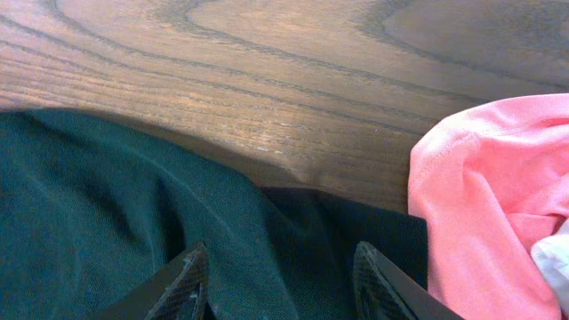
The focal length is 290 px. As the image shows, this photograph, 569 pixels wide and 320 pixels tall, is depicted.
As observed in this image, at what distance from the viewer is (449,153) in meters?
0.14

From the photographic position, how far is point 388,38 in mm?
176

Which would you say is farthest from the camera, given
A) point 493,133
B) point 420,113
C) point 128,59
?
point 128,59

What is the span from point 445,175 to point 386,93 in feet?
0.19

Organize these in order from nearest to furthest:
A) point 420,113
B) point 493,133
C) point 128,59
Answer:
point 493,133 → point 420,113 → point 128,59

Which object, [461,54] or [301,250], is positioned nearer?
[301,250]

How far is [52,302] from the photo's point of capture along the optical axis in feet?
0.53

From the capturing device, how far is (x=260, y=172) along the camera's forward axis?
6.60 inches

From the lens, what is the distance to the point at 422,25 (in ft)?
0.57

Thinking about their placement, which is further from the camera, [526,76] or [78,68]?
[78,68]

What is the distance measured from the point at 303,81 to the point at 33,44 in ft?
0.66

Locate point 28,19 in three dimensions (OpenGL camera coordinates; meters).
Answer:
(-0.192, 0.105, -0.216)

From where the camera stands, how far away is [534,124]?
0.14 m

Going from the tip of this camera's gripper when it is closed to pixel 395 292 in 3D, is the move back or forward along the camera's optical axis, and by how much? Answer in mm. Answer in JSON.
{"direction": "back", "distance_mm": 32}

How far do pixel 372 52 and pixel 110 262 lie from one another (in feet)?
0.64

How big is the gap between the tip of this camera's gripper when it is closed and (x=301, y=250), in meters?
0.05

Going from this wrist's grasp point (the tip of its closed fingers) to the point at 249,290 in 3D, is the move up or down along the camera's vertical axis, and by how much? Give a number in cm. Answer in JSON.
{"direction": "down", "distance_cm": 3.2}

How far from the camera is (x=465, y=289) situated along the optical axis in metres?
0.12

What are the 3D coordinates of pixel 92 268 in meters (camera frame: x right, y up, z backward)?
(-0.106, -0.062, -0.161)

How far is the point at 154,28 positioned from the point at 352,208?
0.18 metres

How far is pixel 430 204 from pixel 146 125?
0.17 m

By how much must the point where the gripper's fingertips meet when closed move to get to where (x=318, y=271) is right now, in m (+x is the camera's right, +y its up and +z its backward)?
(0.018, -0.020, -0.045)

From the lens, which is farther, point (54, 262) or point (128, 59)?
point (128, 59)

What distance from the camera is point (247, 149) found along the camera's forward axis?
172mm

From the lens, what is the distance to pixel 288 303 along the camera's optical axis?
139mm

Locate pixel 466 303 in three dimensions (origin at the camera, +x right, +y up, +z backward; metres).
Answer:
(0.080, -0.063, -0.123)

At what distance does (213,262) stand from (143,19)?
17.4cm
